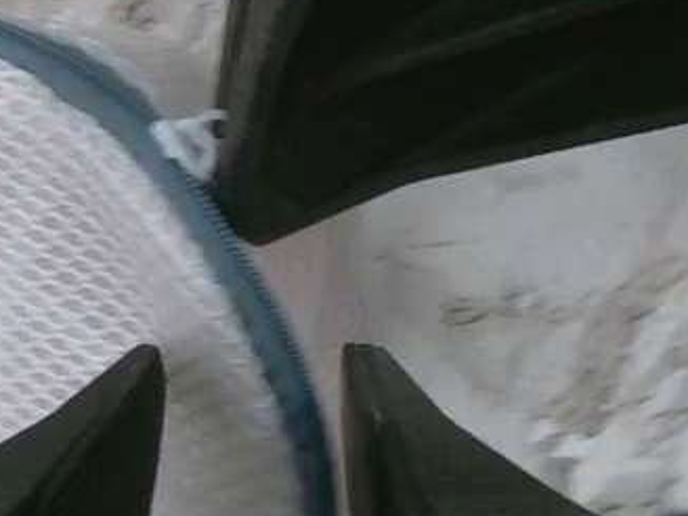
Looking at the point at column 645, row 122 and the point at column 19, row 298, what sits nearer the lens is the point at column 645, row 122.
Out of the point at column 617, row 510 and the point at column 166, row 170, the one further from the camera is the point at column 617, row 510.
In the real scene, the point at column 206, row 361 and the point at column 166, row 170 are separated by 2.9 cm, point to point.
